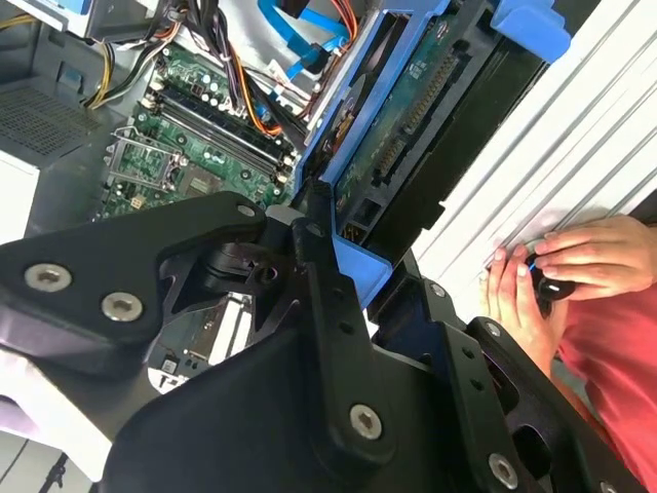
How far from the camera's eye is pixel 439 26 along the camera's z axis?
0.381 ft

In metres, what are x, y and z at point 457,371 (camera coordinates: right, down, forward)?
(0.027, 0.026, 0.084)

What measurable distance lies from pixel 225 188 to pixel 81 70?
0.180 meters

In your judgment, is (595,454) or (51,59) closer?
(595,454)

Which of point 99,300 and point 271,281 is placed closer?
point 99,300

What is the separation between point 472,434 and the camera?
71 millimetres

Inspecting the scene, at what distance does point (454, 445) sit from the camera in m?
0.072

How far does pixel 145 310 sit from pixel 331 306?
3.5 cm

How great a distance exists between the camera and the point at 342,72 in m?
0.269

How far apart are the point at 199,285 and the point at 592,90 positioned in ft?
1.530

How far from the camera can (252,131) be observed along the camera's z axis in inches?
16.26

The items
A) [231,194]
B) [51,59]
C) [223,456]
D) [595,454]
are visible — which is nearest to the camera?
[223,456]

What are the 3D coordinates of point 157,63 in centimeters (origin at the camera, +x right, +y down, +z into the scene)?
(-16.1, -17.3, 38.4)

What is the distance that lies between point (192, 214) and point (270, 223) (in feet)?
0.081

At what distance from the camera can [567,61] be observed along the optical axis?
40.0 centimetres

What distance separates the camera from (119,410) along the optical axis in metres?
0.062

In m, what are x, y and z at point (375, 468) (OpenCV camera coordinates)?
(0.007, 0.033, 0.059)

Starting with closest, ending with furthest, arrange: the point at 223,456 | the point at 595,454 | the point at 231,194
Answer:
the point at 223,456
the point at 595,454
the point at 231,194

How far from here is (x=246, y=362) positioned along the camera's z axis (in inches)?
2.84

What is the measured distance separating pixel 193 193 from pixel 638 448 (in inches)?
27.85

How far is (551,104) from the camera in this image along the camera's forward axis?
1.381 feet

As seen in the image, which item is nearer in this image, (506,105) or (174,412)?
(174,412)
